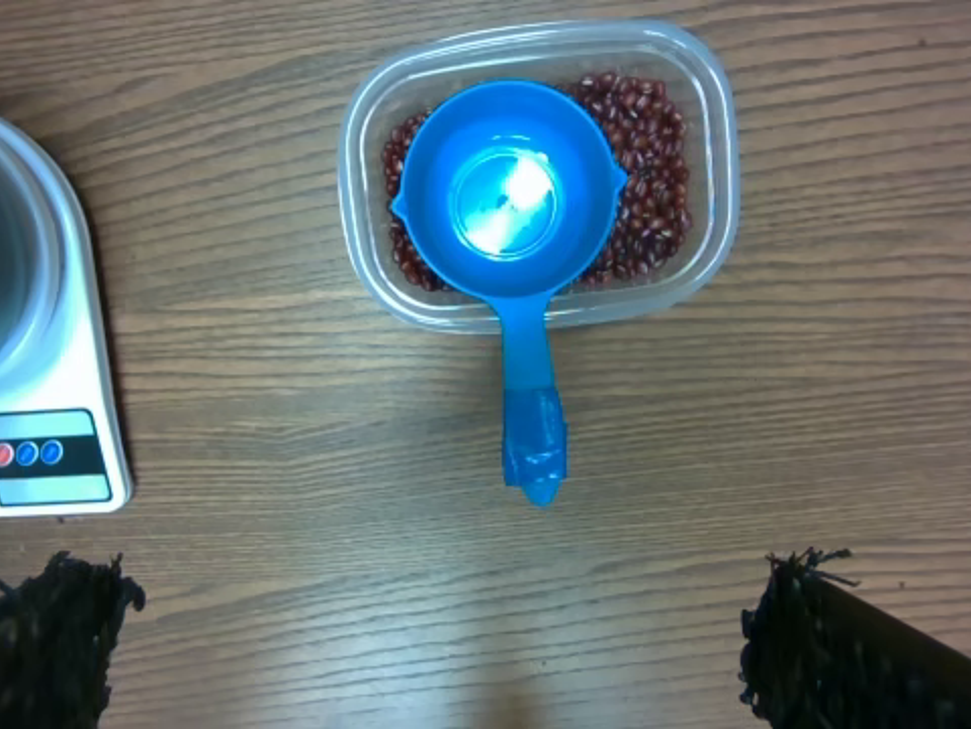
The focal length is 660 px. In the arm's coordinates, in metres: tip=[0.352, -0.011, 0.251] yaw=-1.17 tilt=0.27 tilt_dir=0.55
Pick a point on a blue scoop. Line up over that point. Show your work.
Blue scoop: pixel (514, 179)
Spot straight below the gripper: (466, 350)
Gap right in the image ≈ 0.022 m
Gap up in the image ≈ 0.084 m
Image right, in the arm's axes = (cos(yaw), sin(yaw)) = (cos(-1.17), sin(-1.17)) = (0.390, -0.921)
Image up, in the arm's axes = (-sin(yaw), cos(yaw)) = (0.921, 0.390)
Move = gap right × image right + gap up × image up = 0.022 × (0.390, -0.921) + 0.084 × (0.921, 0.390) = (0.086, 0.012) m
New position = tip + move = (0.352, -0.011) + (0.086, 0.012) = (0.438, 0.001) m
Length of the move = √(0.086² + 0.012²) = 0.087 m
Lined up before moving (within 0.02 m)? 0.087 ≥ 0.02, so no
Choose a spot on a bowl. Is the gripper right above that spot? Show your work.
Bowl: pixel (551, 51)
Spot straight below the gripper: (466, 350)
Gap right in the image ≈ 0.033 m
Gap up in the image ≈ 0.130 m
Image right, in the arm's axes = (cos(yaw), sin(yaw)) = (cos(-1.17), sin(-1.17)) = (0.390, -0.921)
Image up, in the arm's axes = (-sin(yaw), cos(yaw)) = (0.921, 0.390)
Move = gap right × image right + gap up × image up = 0.033 × (0.390, -0.921) + 0.130 × (0.921, 0.390) = (0.133, 0.020) m
New position = tip + move = (0.352, -0.011) + (0.133, 0.020) = (0.485, 0.009) m
Length of the move = √(0.133² + 0.020²) = 0.134 m
Lined up (within 0.02 m)? 0.134 ≥ 0.02, so no
